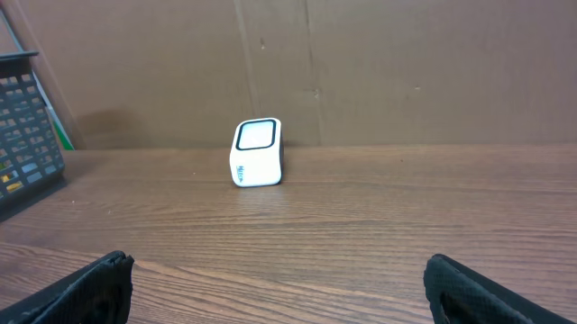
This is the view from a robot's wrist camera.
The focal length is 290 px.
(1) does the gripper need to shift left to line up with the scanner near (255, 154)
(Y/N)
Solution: Y
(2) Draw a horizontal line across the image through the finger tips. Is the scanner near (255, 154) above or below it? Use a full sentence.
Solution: In the image, the scanner near (255, 154) is above the finger tips.
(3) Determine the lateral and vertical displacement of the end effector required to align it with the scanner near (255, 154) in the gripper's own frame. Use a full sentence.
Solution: The alignment correction needed for the scanner near (255, 154) in the gripper's frame is 5.5 cm left and 13.0 cm down.
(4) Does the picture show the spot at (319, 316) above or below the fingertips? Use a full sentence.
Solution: In the picture, the spot at (319, 316) is below the fingertips.
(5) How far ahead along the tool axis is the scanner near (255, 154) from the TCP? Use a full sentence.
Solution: Ignoring sideways offset, the scanner near (255, 154) is ahead of the fingertips along the approach axis by 39.4 cm.
